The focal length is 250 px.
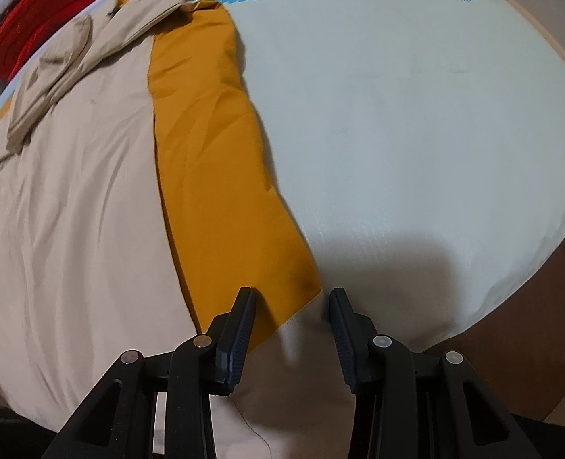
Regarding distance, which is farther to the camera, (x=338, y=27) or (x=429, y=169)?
(x=338, y=27)

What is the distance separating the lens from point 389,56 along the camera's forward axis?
17.0 cm

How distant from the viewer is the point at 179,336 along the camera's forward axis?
13.1 cm

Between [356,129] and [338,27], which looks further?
[338,27]

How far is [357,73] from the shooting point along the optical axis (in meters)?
0.167

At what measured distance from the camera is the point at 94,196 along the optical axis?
0.152m

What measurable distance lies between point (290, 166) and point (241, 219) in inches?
1.95

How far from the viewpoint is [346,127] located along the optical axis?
156 millimetres

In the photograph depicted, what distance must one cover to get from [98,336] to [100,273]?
0.154 feet

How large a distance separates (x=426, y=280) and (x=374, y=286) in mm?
34

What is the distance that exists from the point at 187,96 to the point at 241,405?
206 mm

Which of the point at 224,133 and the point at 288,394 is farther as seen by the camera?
the point at 224,133

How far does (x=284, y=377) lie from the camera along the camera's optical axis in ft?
0.386

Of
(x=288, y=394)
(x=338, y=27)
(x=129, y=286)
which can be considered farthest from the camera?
(x=338, y=27)

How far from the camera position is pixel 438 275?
0.129m

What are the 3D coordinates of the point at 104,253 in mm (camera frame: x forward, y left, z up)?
(142, 125, -17)

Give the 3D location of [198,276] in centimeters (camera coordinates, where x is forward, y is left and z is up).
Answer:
(13.0, 4.6, -2.6)

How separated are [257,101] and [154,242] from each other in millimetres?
123

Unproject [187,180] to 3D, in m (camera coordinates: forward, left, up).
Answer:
(0.138, 0.056, 0.029)

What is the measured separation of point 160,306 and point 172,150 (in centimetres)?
10.0

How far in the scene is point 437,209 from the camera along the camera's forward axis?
0.452 ft

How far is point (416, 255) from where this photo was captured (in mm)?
134

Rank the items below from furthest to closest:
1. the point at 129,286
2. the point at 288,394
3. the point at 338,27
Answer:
the point at 338,27 → the point at 129,286 → the point at 288,394
